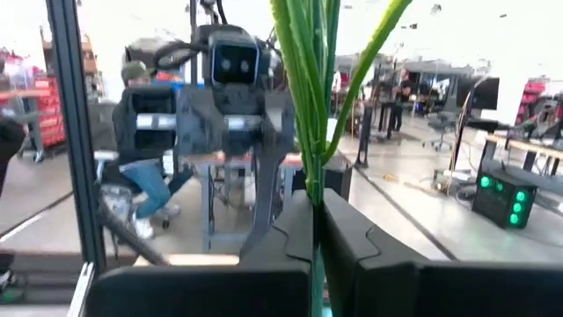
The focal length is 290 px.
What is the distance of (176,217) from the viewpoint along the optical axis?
274.7 cm

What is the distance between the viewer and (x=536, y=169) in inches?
122.89

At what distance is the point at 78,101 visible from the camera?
52.8 cm

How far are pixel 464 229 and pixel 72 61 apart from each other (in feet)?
10.912

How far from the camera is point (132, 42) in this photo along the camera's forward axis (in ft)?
14.840

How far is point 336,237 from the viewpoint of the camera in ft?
0.238

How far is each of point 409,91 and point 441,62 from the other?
26.17 inches

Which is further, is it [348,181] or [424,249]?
[348,181]

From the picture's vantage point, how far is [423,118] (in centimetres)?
534.8

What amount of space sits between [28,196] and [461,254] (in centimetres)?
434.5

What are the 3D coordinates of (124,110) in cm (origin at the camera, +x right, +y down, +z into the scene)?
(-11.7, -3.5, 21.3)

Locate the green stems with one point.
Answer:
(308, 98)

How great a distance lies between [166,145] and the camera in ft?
0.749

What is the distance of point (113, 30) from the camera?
4425 mm

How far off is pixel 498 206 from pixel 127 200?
3.629 m

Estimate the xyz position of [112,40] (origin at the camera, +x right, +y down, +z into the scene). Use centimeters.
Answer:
(-265.9, -185.8, 446.9)

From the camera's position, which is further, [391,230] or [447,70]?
[447,70]
